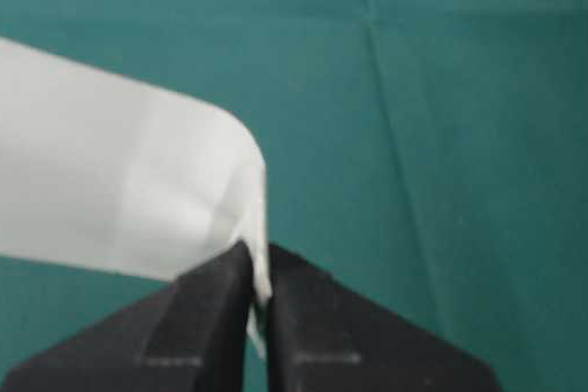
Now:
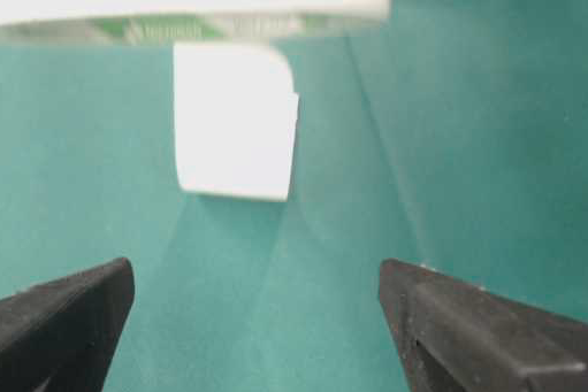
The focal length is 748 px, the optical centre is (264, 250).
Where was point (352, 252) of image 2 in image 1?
hidden
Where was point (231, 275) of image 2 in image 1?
out of view
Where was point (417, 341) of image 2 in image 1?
on the gripper
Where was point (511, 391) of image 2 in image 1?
on the gripper
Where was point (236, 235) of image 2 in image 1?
hidden
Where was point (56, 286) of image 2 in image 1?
on the gripper
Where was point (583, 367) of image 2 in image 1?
on the gripper
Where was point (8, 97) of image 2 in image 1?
out of view
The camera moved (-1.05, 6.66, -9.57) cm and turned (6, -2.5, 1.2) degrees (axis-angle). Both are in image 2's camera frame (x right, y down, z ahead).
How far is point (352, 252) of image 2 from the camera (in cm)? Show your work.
Match in image 1: hidden, so can't triangulate
Depth ≈ 35.7 cm
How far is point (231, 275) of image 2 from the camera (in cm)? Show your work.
Match in image 1: out of view, so can't triangulate
Depth ≈ 34.7 cm
